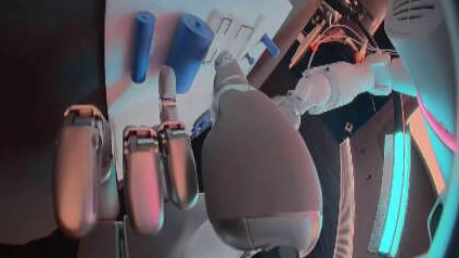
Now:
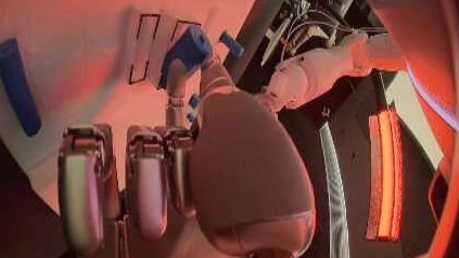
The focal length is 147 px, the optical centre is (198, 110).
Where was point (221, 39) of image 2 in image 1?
[262, 39]
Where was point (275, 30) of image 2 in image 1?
[306, 35]
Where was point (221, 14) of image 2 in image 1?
[265, 18]
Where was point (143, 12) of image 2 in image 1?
[223, 12]
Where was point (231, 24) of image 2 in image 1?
[268, 25]
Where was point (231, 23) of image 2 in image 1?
[271, 25]
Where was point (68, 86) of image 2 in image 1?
[163, 51]
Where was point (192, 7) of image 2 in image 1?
[248, 11]
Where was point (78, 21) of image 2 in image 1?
[183, 7]
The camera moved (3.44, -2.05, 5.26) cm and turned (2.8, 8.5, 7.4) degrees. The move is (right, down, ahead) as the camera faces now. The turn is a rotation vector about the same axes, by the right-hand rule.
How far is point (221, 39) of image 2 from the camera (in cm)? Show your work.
Same point in image 1: (262, 39)
Lens distortion: too large to triangulate
Depth: about 23.5 cm
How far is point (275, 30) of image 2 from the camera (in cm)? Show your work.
Same point in image 1: (306, 35)
Lens distortion: too large to triangulate
Depth: about 147.2 cm
